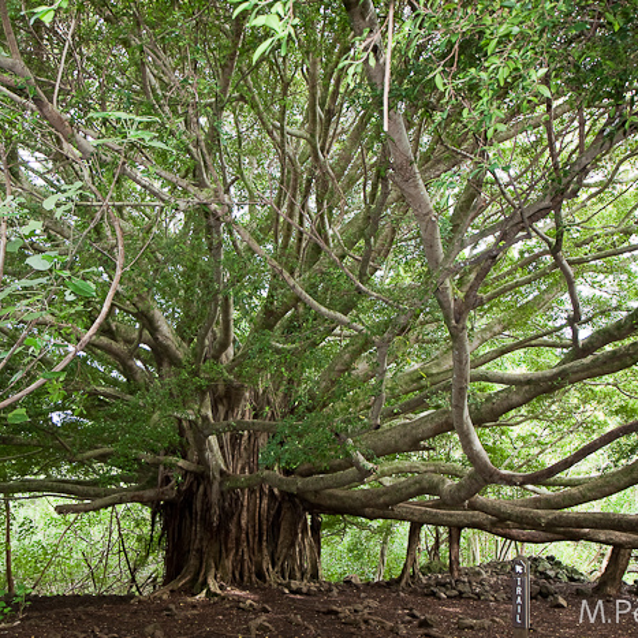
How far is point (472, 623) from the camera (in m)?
5.281
